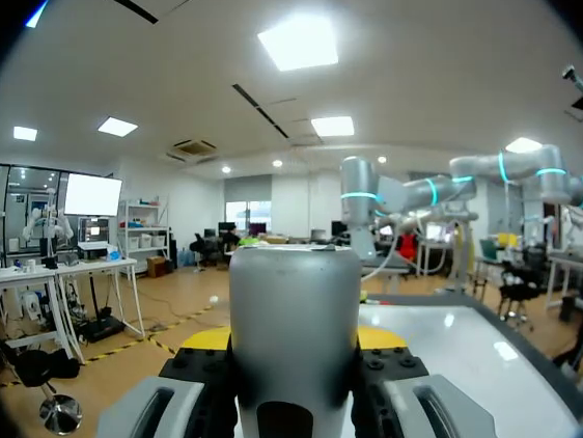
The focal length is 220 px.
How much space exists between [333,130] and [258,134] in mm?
1260

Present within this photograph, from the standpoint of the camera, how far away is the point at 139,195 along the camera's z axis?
394.1cm

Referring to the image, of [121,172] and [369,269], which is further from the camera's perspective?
[121,172]

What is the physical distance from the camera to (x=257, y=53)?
1656 millimetres

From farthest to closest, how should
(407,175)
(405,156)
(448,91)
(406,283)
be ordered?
(407,175) → (405,156) → (406,283) → (448,91)

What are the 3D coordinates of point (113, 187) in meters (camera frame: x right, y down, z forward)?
(-1.695, -0.337, 1.575)

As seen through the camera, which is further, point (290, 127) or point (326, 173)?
point (326, 173)

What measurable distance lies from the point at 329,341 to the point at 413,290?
3.615 meters

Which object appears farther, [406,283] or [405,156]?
[405,156]

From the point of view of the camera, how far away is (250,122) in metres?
3.163

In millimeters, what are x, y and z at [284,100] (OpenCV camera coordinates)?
(-95, -1534, 2539)

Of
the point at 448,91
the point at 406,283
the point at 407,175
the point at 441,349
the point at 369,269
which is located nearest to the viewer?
the point at 441,349

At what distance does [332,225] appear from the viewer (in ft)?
16.401

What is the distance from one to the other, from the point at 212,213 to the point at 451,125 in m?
5.748

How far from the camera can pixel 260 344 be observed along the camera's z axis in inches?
2.62

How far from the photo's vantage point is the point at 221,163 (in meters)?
4.785

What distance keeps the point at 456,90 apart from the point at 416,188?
7.569 feet

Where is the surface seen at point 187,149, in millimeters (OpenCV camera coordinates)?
(-2134, -1442, 4005)

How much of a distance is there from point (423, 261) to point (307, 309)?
5.229 m

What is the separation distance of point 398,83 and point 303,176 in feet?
11.516

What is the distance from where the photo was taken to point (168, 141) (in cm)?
348.1

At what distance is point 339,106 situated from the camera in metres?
2.636

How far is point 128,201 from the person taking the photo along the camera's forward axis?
3369 mm
